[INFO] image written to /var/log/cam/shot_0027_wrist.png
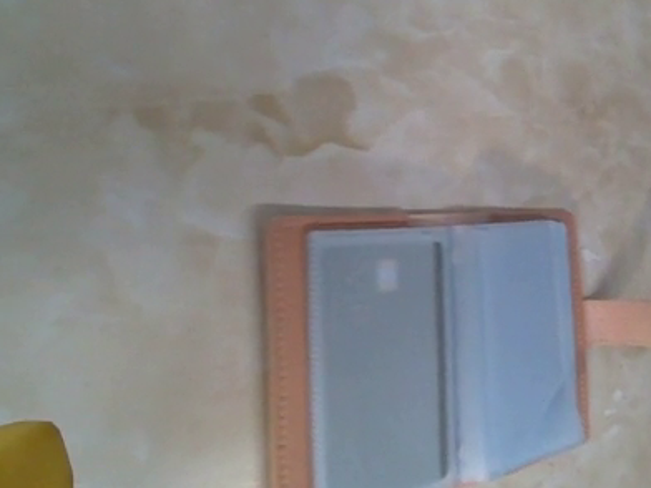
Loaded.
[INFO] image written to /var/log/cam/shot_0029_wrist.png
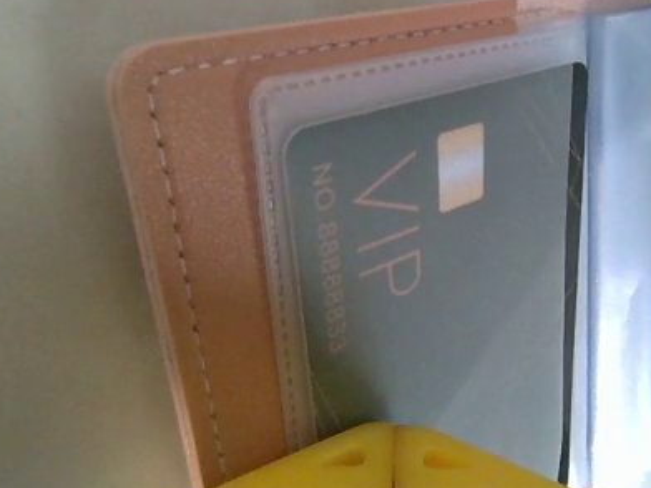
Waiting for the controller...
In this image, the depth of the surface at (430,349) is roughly 97 mm.
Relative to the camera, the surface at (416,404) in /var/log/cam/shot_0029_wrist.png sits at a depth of 97 mm.
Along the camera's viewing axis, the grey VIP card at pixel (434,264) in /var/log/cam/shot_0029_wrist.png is 93 mm out.
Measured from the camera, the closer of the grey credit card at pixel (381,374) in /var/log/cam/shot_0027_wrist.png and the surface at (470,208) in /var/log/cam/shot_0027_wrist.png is the grey credit card at pixel (381,374) in /var/log/cam/shot_0027_wrist.png.
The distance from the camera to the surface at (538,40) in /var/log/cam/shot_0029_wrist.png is 97 mm.
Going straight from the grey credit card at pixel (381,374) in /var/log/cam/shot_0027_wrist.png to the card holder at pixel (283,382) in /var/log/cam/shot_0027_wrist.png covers 35 mm.
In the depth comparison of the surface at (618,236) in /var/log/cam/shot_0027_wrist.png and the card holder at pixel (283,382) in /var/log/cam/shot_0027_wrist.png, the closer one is the card holder at pixel (283,382) in /var/log/cam/shot_0027_wrist.png.
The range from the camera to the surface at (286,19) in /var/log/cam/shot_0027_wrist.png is 209 mm.
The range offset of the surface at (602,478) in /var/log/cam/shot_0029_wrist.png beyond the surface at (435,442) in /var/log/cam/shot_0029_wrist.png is 47 mm.
